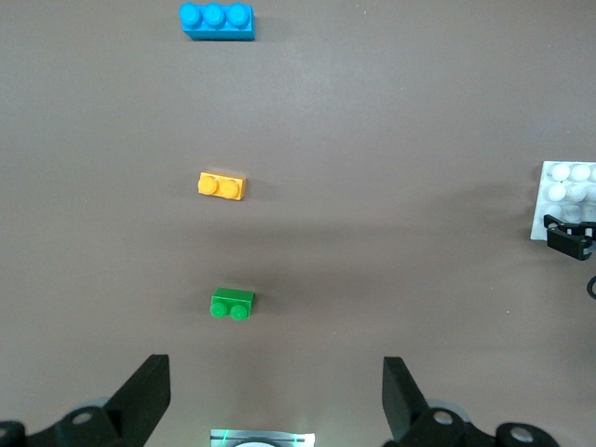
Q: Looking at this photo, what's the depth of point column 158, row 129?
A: 55.1 centimeters
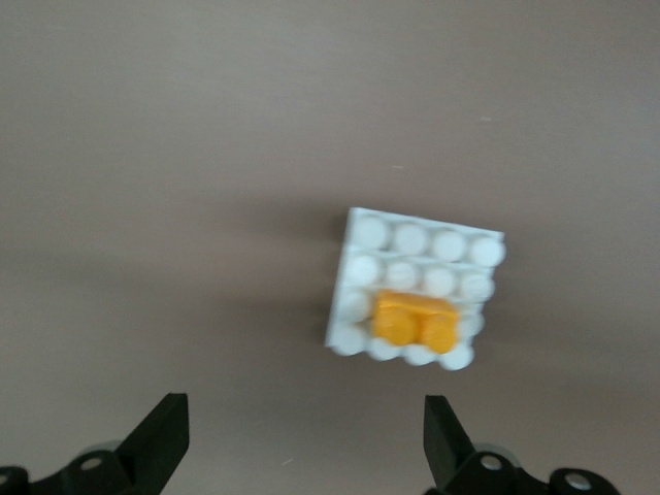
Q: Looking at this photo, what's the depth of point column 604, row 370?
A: 38.3 centimeters
